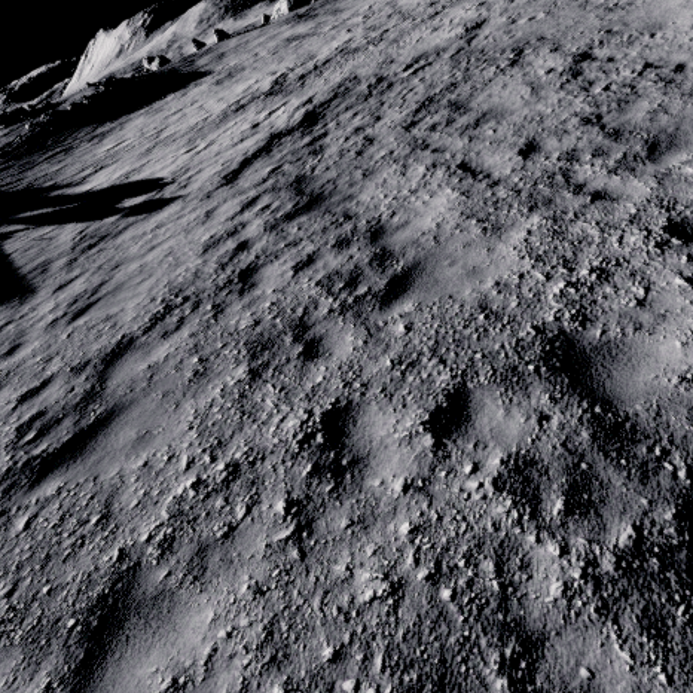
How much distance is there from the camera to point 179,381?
5.76m

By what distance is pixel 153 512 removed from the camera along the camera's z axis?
4150 millimetres

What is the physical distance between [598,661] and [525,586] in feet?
1.65

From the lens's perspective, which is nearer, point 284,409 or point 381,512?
point 381,512

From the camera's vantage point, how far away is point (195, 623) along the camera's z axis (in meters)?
3.17

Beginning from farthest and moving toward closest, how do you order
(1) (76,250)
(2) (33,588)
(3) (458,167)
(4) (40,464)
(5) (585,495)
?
(1) (76,250) > (3) (458,167) > (4) (40,464) > (2) (33,588) > (5) (585,495)

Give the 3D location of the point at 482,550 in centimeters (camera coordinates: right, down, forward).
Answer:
(88, 132, 293)

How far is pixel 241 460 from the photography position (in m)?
4.32

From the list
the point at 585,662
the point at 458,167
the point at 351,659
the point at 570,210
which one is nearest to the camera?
the point at 585,662

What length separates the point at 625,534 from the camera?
2725mm

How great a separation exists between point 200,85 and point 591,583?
138 ft

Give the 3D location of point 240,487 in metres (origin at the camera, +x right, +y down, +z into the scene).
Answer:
(-0.90, 1.21, 4.06)

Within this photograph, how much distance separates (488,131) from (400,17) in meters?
21.5

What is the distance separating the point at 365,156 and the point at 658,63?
18.7 ft

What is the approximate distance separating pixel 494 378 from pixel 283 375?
2.24m

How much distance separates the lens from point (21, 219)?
17.6 meters

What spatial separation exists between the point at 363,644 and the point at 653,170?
643cm

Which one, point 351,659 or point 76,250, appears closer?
point 351,659

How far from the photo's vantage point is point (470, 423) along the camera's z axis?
12.5ft

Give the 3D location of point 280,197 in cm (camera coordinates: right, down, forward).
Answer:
(-136, -311, 1036)

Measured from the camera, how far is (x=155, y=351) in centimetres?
655

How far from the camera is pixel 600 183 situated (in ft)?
20.3

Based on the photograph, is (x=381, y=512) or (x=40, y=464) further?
(x=40, y=464)
